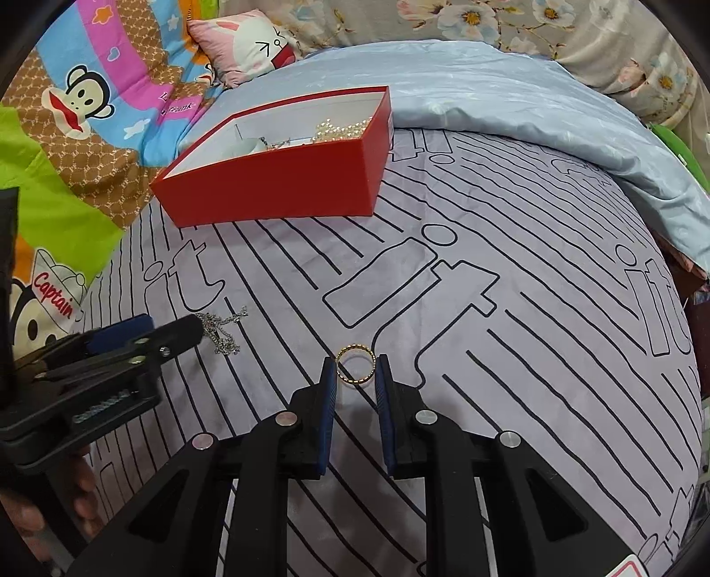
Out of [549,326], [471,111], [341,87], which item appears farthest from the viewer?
[341,87]

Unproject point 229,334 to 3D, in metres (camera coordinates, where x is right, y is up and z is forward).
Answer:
(-0.084, -0.024, 0.168)

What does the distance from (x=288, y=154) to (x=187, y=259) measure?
0.447 ft

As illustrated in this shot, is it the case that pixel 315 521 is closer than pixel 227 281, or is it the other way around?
pixel 315 521

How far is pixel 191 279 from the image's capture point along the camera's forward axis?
0.20 m

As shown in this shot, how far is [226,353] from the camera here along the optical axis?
0.527ft

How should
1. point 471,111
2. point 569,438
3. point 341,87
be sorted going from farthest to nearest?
1. point 341,87
2. point 471,111
3. point 569,438

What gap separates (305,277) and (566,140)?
13.99 inches

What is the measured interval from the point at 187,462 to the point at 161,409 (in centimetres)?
13.1

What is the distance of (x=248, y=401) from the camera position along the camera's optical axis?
0.464 ft

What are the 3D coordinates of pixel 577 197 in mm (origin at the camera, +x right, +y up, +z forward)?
(217, 100, 191)

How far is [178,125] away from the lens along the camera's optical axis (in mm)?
384

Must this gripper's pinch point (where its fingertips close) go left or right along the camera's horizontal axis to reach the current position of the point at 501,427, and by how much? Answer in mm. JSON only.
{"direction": "right", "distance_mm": 71}

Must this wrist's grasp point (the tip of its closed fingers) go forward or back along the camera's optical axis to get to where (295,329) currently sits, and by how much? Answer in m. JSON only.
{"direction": "forward", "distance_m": 0.034}

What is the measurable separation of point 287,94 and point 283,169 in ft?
1.17

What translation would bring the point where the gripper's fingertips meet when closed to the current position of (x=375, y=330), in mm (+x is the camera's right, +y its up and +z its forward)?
(9, 19, 25)

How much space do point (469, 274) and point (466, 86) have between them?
0.39m

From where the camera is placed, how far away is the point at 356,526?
98 millimetres

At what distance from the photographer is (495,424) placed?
11.4cm

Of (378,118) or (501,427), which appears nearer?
(501,427)

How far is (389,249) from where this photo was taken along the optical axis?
7.25 inches

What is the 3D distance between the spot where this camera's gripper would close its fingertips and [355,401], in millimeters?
17

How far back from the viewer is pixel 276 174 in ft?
0.61

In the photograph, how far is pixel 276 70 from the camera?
667mm

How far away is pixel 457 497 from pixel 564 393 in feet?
0.37

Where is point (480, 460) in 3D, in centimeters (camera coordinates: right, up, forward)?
(3.5, -4.6, 6.2)

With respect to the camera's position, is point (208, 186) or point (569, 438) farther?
point (208, 186)
